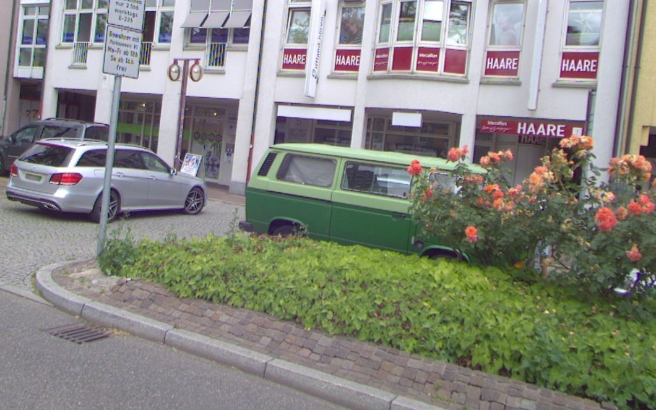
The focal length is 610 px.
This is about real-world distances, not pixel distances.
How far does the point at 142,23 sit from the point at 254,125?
13.2 m

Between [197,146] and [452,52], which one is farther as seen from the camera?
[197,146]

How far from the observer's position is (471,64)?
16.9m

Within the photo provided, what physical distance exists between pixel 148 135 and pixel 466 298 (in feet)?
70.3

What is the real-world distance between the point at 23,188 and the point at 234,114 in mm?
12689

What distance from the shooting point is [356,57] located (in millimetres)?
18429

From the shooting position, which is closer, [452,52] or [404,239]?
[404,239]

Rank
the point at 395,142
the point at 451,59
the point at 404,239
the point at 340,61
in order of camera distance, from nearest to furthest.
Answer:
the point at 404,239 < the point at 451,59 < the point at 340,61 < the point at 395,142

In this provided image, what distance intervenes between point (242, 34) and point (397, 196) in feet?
37.8

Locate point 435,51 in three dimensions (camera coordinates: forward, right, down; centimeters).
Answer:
(1702, 292, -406)

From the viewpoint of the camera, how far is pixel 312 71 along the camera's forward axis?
18.3 meters

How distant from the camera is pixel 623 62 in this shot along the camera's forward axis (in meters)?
15.5

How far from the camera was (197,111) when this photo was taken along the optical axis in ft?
78.5

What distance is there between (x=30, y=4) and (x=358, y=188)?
850 inches

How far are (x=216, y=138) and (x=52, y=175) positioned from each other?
13.2m

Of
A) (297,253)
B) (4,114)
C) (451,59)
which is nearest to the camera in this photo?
(297,253)

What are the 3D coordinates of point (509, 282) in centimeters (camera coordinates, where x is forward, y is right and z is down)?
(618, 171, 71)

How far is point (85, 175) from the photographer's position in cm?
1082

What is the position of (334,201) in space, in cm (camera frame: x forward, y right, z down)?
(937, 8, -5)

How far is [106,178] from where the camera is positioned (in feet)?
36.8

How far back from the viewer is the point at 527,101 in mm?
16444

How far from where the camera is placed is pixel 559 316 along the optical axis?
16.7ft

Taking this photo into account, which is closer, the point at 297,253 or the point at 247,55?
the point at 297,253
